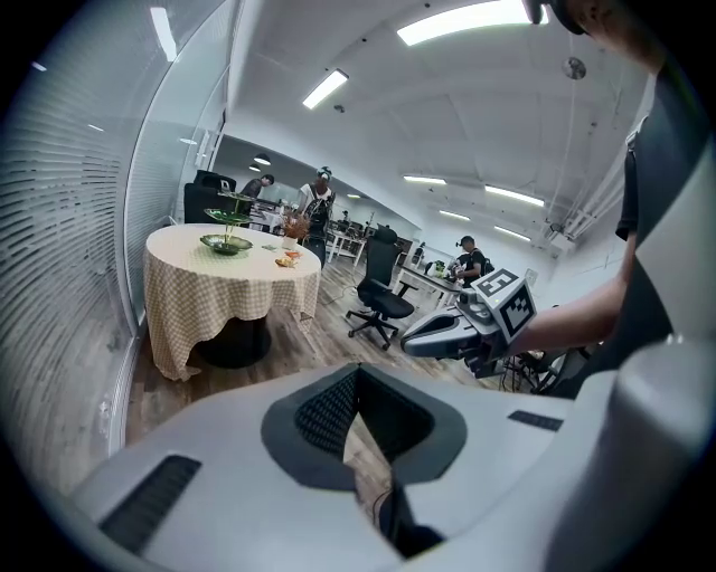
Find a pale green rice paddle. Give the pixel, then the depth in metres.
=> The camera can't see the pale green rice paddle from here.
Which one is more distant from the lens: the spot at <420, 173> or the spot at <266, 368>?
=> the spot at <420, 173>
Which has the lower depth value, the spot at <424, 145> or the spot at <236, 375>?
=> the spot at <236, 375>
The spot at <477, 169> vs the table at <223, 279>: is the first one farther from the camera? Return a boolean.
=> true
